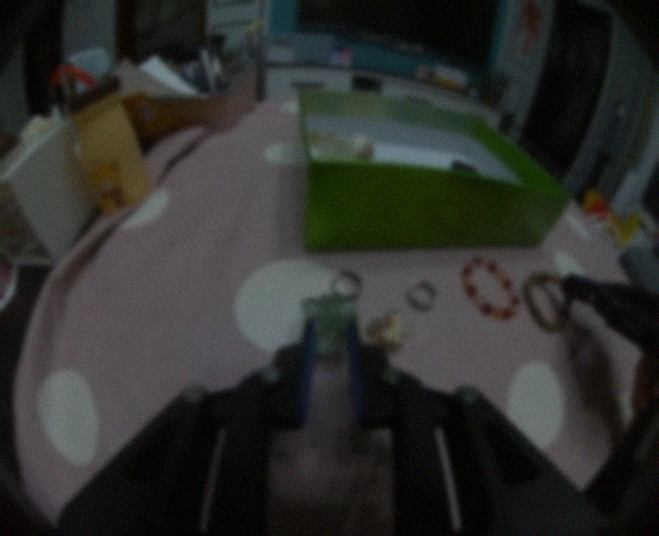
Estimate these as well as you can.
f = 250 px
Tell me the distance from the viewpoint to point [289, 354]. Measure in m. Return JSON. {"result_m": 0.090}
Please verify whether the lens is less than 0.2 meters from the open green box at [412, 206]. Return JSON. {"result": true}
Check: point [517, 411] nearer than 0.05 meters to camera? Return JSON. {"result": false}
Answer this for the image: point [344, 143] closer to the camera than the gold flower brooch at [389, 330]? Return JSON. {"result": false}
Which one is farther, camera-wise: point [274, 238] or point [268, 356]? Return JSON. {"result": "point [274, 238]"}
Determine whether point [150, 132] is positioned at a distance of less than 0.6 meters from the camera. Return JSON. {"result": true}
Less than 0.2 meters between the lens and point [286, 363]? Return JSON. {"result": true}
